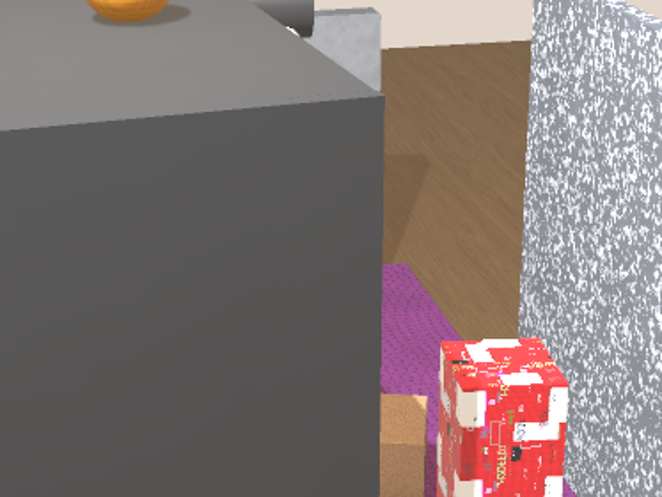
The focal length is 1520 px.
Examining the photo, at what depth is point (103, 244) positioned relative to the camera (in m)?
0.773

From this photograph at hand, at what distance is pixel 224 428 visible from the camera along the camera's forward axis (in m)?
0.831

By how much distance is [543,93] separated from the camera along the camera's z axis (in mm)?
1636

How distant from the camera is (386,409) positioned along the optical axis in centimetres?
123.6

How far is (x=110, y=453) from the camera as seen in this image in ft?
2.673

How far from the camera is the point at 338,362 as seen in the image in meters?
0.840

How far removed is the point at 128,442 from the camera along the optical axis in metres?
0.816

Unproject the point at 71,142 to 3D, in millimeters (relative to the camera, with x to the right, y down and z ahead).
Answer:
(-129, -52, 749)

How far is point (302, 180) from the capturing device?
79.6cm

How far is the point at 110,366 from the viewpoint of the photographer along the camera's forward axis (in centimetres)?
79.7
